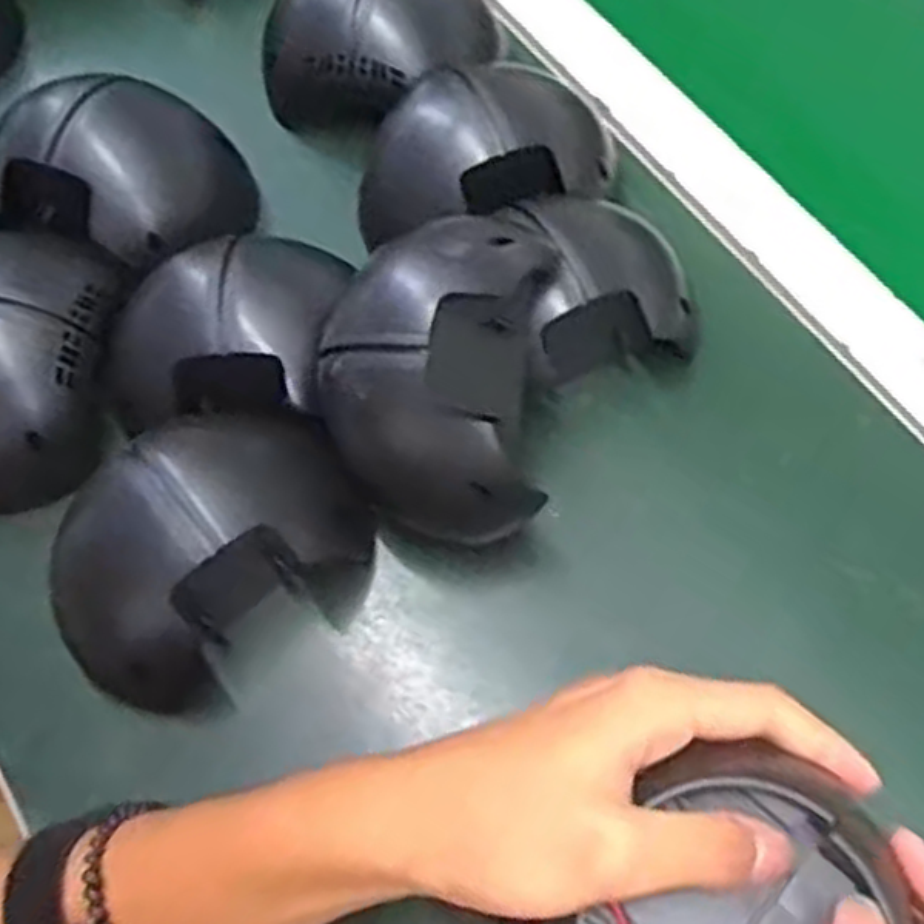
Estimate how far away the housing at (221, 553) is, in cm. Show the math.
Edge pixels: (62, 642), (342, 469)
Physical size ~ 13.3 cm
Size in the image = sqrt((342 - 62)**2 + (642 - 469)**2) = 329 px
Focal length ~ 1080 px
Distance = focal length * physical size / size in the image = 1080 * 13.3 / 329 = 43.7 cm
